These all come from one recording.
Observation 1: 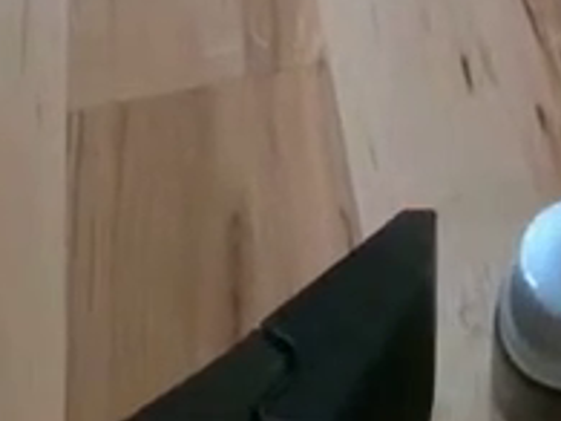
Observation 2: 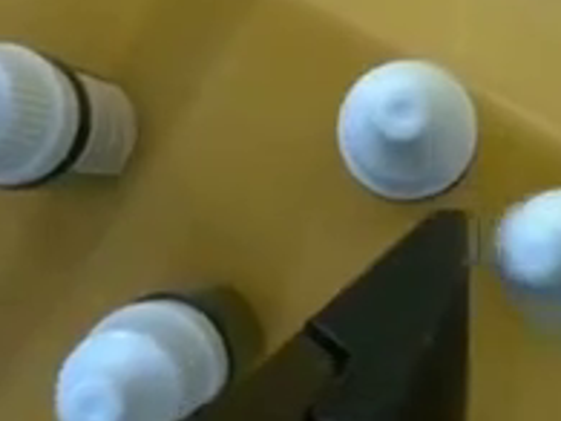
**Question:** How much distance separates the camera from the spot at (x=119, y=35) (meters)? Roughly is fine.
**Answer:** 0.16 meters

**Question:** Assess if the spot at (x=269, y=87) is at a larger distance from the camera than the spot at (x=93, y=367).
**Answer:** yep

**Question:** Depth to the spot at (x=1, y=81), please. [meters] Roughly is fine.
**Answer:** 0.12 meters

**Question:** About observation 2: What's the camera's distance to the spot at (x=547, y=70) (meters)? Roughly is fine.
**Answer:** 0.15 meters

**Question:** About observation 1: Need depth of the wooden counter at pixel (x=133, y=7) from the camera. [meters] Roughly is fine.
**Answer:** 0.17 meters

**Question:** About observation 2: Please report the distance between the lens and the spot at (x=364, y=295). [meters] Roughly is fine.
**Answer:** 0.08 meters

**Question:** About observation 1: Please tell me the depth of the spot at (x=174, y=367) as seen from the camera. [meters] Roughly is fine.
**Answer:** 0.14 meters

